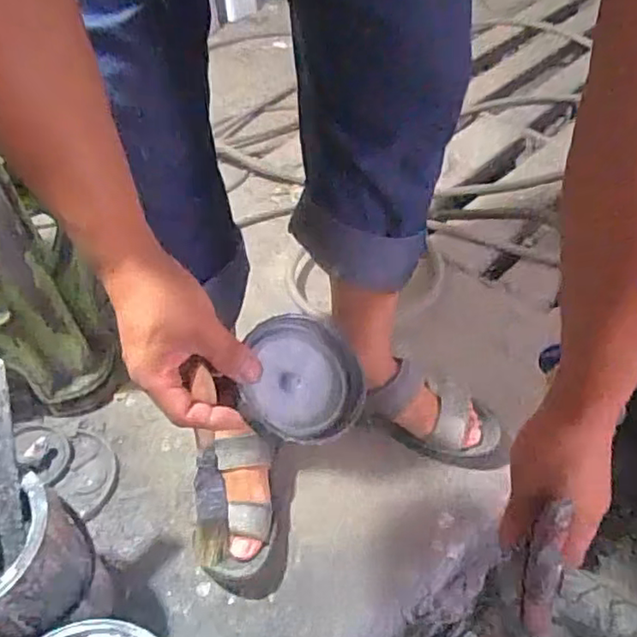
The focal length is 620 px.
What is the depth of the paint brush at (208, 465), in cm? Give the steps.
Edge pixels: (204, 363), (211, 567)
True span across the view: about 15.3 cm
Apparent span = sqrt((211 - 204)^2 + (567 - 363)^2) = 204 px
Depth = focal length * true span / apparent span = 620 * 15.3 / 204 = 46.5 cm
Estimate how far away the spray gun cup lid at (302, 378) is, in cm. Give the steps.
Edge pixels: (302, 313), (302, 443)
True span across the view: about 9.9 cm
Apparent span = 443 - 313 = 130 px
Depth = focal length * true span / apparent span = 620 * 9.9 / 130 = 47.2 cm
